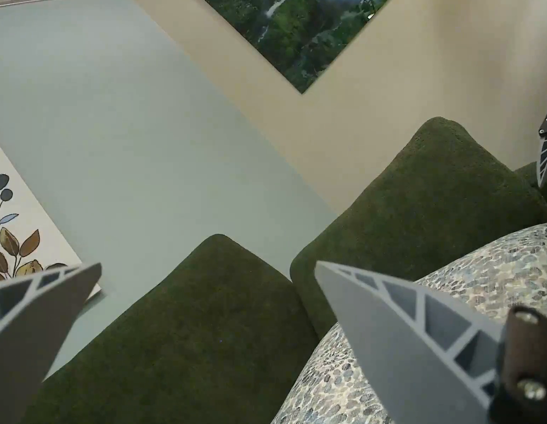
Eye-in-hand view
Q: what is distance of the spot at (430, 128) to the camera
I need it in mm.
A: 656 mm
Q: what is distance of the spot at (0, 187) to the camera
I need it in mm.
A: 913 mm
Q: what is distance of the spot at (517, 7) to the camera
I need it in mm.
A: 1100 mm
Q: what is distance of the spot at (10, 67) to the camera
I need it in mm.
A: 1116 mm
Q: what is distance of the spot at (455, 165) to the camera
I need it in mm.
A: 588 mm
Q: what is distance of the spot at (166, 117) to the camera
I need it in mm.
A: 1528 mm
